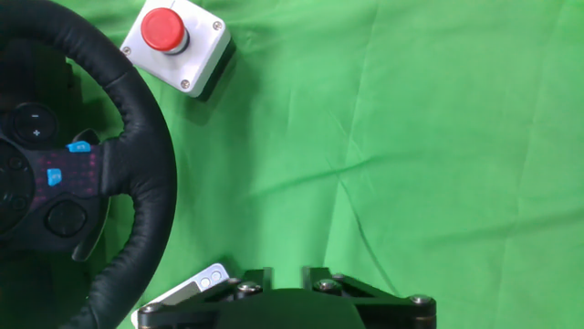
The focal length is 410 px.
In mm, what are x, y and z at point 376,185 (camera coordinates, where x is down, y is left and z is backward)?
(25, -83, -419)

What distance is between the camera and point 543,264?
1.374 feet

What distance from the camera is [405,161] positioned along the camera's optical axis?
1.375ft

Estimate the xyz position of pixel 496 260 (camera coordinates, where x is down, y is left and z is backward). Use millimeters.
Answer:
(100, -204, -419)

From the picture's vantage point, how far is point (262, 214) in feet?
1.371

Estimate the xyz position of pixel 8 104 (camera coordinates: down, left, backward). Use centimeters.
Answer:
(-3.8, 19.3, -27.9)

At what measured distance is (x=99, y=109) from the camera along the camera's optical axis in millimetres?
416

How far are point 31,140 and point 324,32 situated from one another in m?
0.275

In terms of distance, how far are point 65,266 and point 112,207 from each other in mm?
75

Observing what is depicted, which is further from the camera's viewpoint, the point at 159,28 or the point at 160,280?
the point at 160,280

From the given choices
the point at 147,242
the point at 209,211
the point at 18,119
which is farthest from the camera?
the point at 209,211

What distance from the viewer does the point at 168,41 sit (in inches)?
12.82

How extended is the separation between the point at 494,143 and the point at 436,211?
0.090 meters

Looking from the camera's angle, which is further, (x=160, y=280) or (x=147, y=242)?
(x=160, y=280)

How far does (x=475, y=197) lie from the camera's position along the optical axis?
41.9cm

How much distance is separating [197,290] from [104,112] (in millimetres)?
200

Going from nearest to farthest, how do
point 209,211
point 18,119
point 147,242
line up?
point 18,119 → point 147,242 → point 209,211

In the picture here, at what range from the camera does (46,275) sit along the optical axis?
0.338 metres

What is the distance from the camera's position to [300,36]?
41.8 cm

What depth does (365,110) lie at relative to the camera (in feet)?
1.375

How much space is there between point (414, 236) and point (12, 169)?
0.348 meters

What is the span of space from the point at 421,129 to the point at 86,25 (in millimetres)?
311

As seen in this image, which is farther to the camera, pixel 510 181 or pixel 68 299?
pixel 510 181
